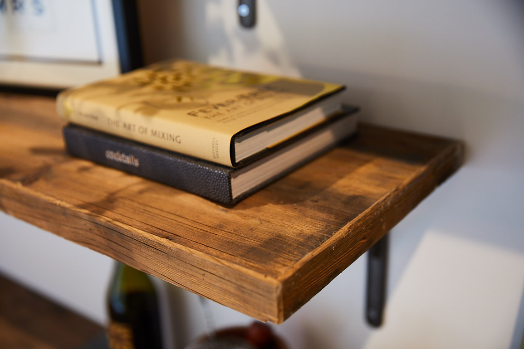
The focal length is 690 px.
> Is the distance from the camera to the black pebbled book cover greater than the distance to point (358, 292)? Write 1 for yes and 0 for no.
0
> Depth-wise, the book spine at (146, 128) or the black metal bracket at (377, 281): which comes first?
book spine
> Is point (434, 164) farther from the camera than point (394, 284), or is it the other way around?
point (394, 284)
> please estimate depth for point (193, 30)
Use centimeters. Digits only.
83.9
> Not the pixel distance, the real one: how far is the black pebbled book cover at (176, 163) from the black metal bracket at (377, 281)? Use centimeters. Digits only.
29.8
